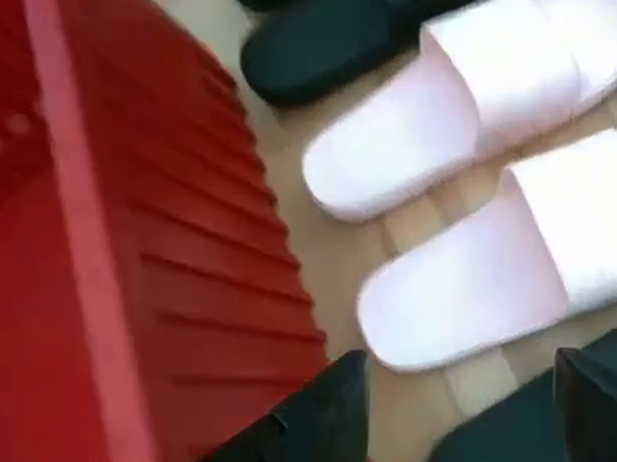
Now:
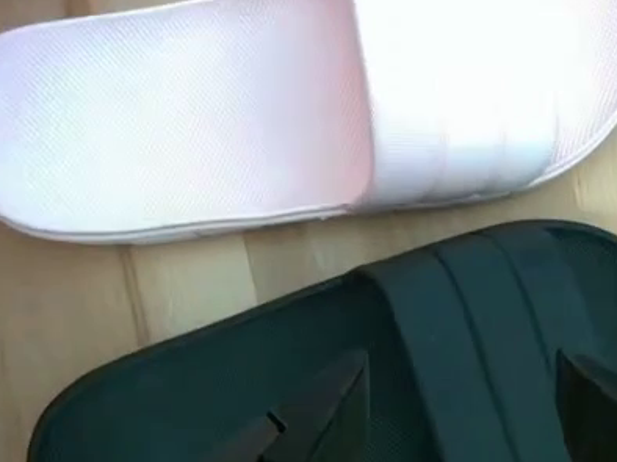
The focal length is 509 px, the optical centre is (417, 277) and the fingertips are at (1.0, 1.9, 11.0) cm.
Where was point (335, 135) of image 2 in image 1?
[541, 279]
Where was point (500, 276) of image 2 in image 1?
out of view
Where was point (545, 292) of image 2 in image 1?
out of view
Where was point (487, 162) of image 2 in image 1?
out of view
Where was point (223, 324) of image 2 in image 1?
[503, 402]
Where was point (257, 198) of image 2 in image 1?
[505, 326]
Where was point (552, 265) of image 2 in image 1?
out of view
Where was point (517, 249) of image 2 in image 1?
out of view
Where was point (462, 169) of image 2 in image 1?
out of view
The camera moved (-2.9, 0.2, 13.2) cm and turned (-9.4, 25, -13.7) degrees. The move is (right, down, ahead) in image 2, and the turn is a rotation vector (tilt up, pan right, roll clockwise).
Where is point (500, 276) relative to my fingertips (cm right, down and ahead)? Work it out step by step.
Match in image 1: out of view, so can't triangulate
Depth ~ 16.4 cm
Right of the camera = (x - centre x) * depth / focal length = (500 - 417) * 16.4 / 509 = 2.7 cm
Down from the camera = (y - centre y) * depth / focal length = (276 - 277) * 16.4 / 509 = 0.0 cm
Offset = (right, down, depth) - fingertips = (2.7, 0.0, 16.4) - (1.0, 1.9, 11.0) = (1.7, -1.9, 5.4) cm
Is that point where the fingertips would close? no
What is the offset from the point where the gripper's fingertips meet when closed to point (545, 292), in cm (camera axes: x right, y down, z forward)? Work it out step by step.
Match in image 1: out of view, so can't triangulate
Depth ~ 16.7 cm
Right of the camera = (x - centre x) * depth / focal length = (545 - 417) * 16.7 / 509 = 4.2 cm
Down from the camera = (y - centre y) * depth / focal length = (292 - 277) * 16.7 / 509 = 0.5 cm
Offset = (right, down, depth) - fingertips = (4.2, 0.5, 16.7) - (1.0, 1.9, 11.0) = (3.2, -1.4, 5.7) cm
Is that point where the fingertips would close? no
